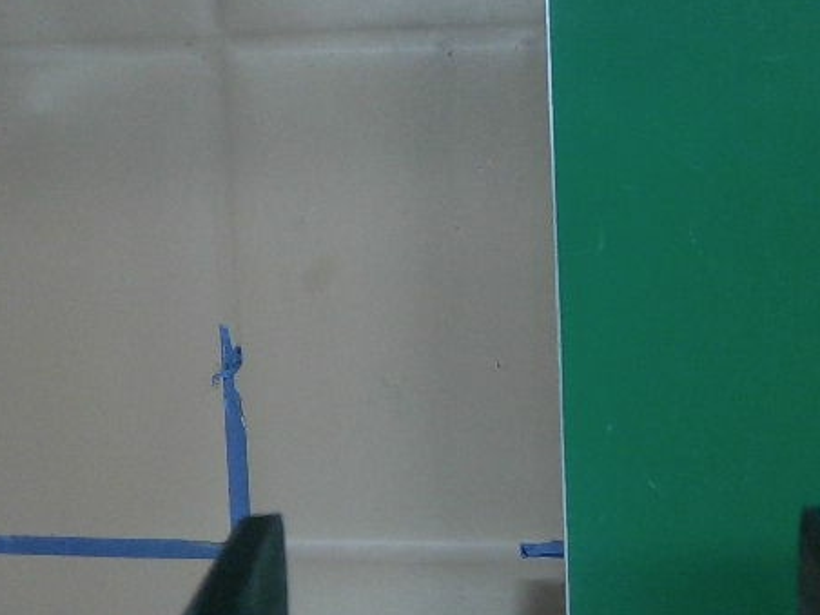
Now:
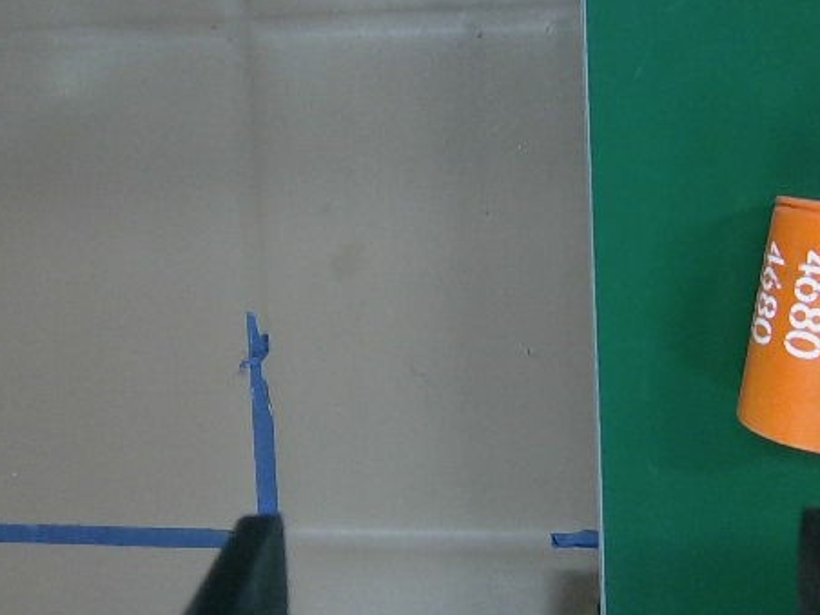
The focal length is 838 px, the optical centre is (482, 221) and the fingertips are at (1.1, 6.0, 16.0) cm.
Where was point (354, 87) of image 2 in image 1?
[327, 104]
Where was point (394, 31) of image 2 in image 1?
[366, 49]
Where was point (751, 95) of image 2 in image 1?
[708, 121]
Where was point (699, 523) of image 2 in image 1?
[662, 532]
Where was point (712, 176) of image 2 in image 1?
[670, 199]
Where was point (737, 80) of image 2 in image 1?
[694, 107]
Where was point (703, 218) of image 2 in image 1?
[661, 238]
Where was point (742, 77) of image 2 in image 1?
[699, 104]
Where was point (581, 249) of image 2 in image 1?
[547, 265]
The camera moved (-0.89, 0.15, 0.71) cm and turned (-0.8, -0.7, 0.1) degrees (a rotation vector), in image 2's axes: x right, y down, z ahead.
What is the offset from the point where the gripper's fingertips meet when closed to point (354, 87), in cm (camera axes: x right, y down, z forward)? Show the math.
In image 1: (327, 104)
Lens distortion: small
With the camera's turn undone = (327, 104) rotated by (0.8, 0.7, -0.1) degrees = (337, 93)
Shift in x = 337 − 354 = -17 px
Pixels from centre = 337 − 482 = -145 px
Depth = (focal length × move right − pixels from centre × move ahead) / shift = (838 × (-0.89) − (-145) × 0.71) / (-17) = (-745.82 − (-102.95)) / (-17) = -642.87 / (-17) = 37.8 cm
Right of the camera = (x − centre x) × depth / focal length = (354 − 482) × 37.8 / 838 = -5.8 cm
Down from the camera = (y − centre y) × depth / focal length = (87 − 221) × 37.8 / 838 = -6.0 cm
From the fingertips = (right, down, depth) − fingertips = (-5.8, -6.0, 37.8) − (1.1, 6.0, 16.0) = (-6.9, -12.0, 21.8) cm
Between the fingers? no
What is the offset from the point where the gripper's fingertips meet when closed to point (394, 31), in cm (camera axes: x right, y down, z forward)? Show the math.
In image 1: (366, 49)
Lens distortion: small
With the camera's turn undone = (366, 49) rotated by (0.8, 0.7, -0.1) degrees = (376, 37)
Shift in x = 376 − 394 = -18 px
Pixels from centre = 376 − 482 = -106 px
Depth = (focal length × move right − pixels from centre × move ahead) / shift = (838 × (-0.89) − (-106) × 0.71) / (-18) = (-745.82 − (-75.26)) / (-18) = -670.56 / (-18) = 37.3 cm
Right of the camera = (x − centre x) × depth / focal length = (394 − 482) × 37.3 / 838 = -3.9 cm
Down from the camera = (y − centre y) × depth / focal length = (31 − 221) × 37.3 / 838 = -8.5 cm
From the fingertips = (right, down, depth) − fingertips = (-3.9, -8.5, 37.3) − (1.1, 6.0, 16.0) = (-5.0, -14.5, 21.3) cm
Between the fingers? no
